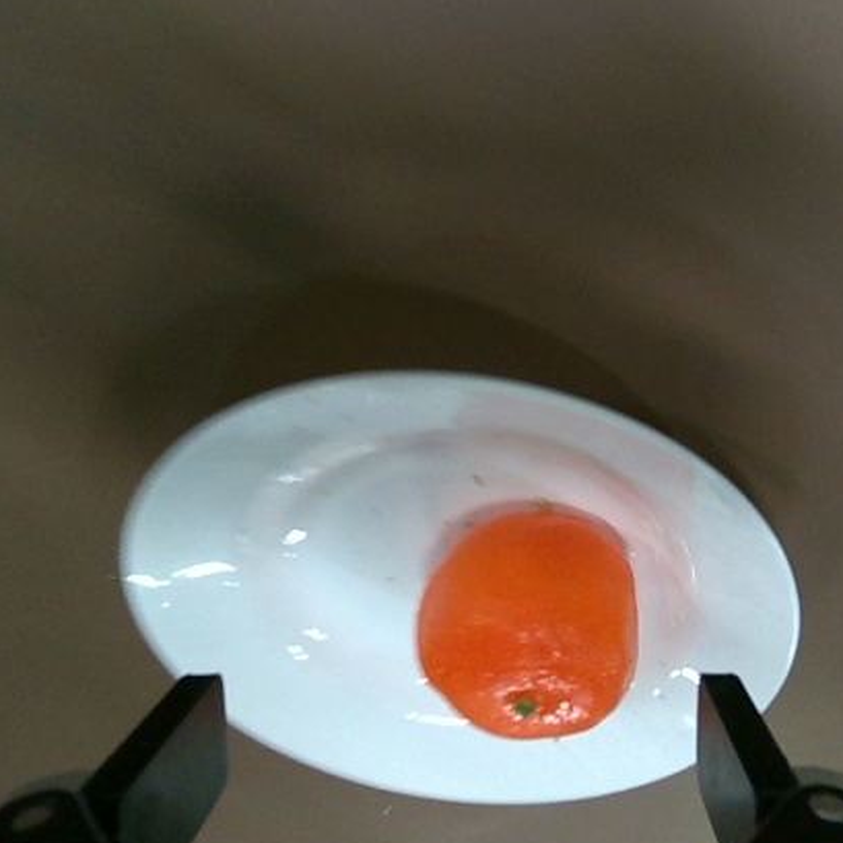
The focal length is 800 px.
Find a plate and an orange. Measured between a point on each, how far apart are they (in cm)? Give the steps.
Plate: at (291, 567), depth ≈ 29.5 cm
Orange: at (530, 621), depth ≈ 23.6 cm
Offset across the image ≈ 8.7 cm
Depth offset = 29.5 − 23.6 = 5.9 cm
Distance = √(offset across the image² + depth offset²) = √(8.7² + 5.9²) = 10.5 cm
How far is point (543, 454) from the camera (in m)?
0.249
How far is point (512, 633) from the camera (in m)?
0.236
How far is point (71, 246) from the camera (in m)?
0.229
